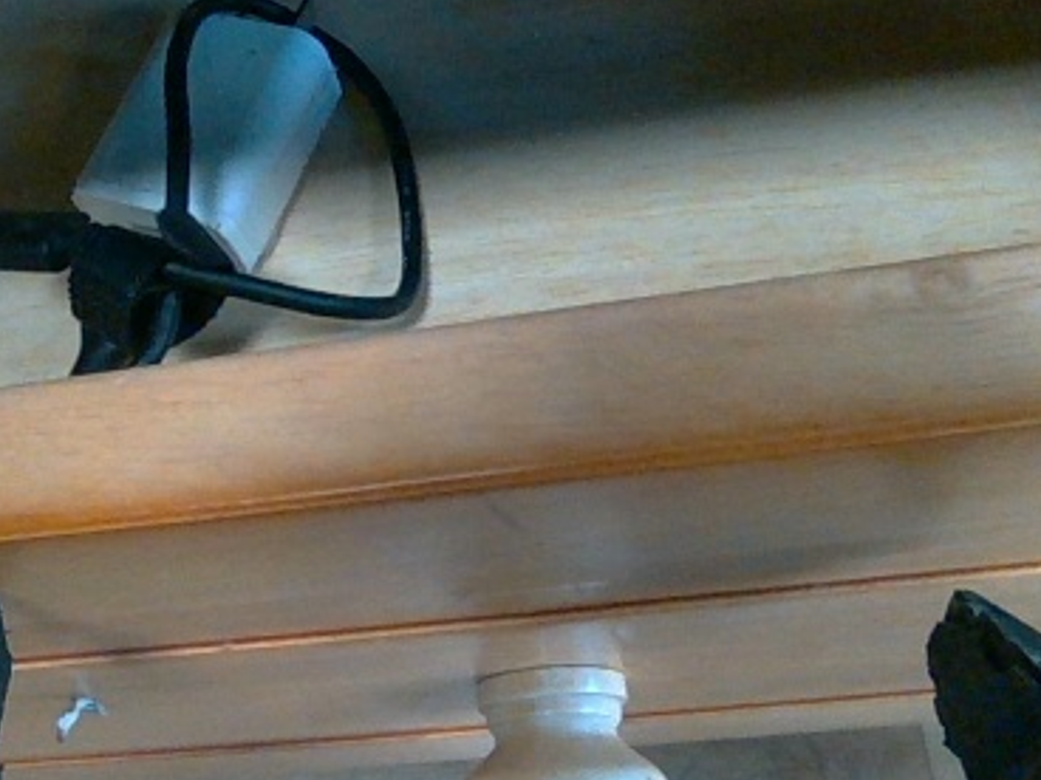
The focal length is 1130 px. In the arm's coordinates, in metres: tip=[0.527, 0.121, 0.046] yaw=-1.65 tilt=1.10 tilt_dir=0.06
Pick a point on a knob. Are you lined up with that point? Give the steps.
Knob: pixel (561, 758)
Spot straight below the gripper: (445, 618)
Gap right in the picture: about 0.006 m
Gap up in the picture: about -0.005 m
Picture right, in the arm's axes = (cos(yaw), sin(yaw)) = (cos(-1.65), sin(-1.65)) = (-0.079, -0.997)
Picture up, in the arm's axes = (-sin(yaw), cos(yaw)) = (0.997, -0.079)
Move = gap right * picture right + gap up * picture up = 0.006 * (-0.079, -0.997) + (-0.005) * (0.997, -0.079) = (-0.005, -0.006) m
Target = tip + move = (0.527, 0.121) + (-0.005, -0.006) = (0.522, 0.115) m
Distance to move = sqrt((-0.005)^2 + (-0.006)^2) = 0.008 m
Lined up (within 0.02 m)? 0.008 < 0.02, so yes
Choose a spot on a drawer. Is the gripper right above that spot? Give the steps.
Drawer: pixel (298, 436)
Spot straight below the gripper: (445, 618)
Gap right in the picture: about -0.007 m
Gap up in the picture: about 0.008 m
Picture right, in the arm's axes = (cos(yaw), sin(yaw)) = (cos(-1.65), sin(-1.65)) = (-0.079, -0.997)
Picture up, in the arm's axes = (-sin(yaw), cos(yaw)) = (0.997, -0.079)
Move = gap right * picture right + gap up * picture up = -0.007 * (-0.079, -0.997) + 0.008 * (0.997, -0.079) = (0.009, 0.006) m
Target = tip + move = (0.527, 0.121) + (0.009, 0.006) = (0.536, 0.127) m
Distance to move = sqrt(0.009^2 + 0.006^2) = 0.011 m
Lined up (within 0.02 m)? 0.011 < 0.02, so yes
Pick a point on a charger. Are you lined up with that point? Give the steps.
Charger: pixel (210, 156)
Spot straight below the gripper: (445, 618)
Gap right in the picture: about -0.051 m
Gap up in the picture: about 0.111 m
Picture right, in the arm's axes = (cos(yaw), sin(yaw)) = (cos(-1.65), sin(-1.65)) = (-0.079, -0.997)
Picture up, in the arm's axes = (-sin(yaw), cos(yaw)) = (0.997, -0.079)
Move = gap right * picture right + gap up * picture up = -0.051 * (-0.079, -0.997) + 0.111 * (0.997, -0.079) = (0.115, 0.042) m
Target = tip + move = (0.527, 0.121) + (0.115, 0.042) = (0.642, 0.163) m
Distance to move = sqrt(0.115^2 + 0.042^2) = 0.122 m
Lined up (within 0.02 m)? 0.122 >= 0.02, so no
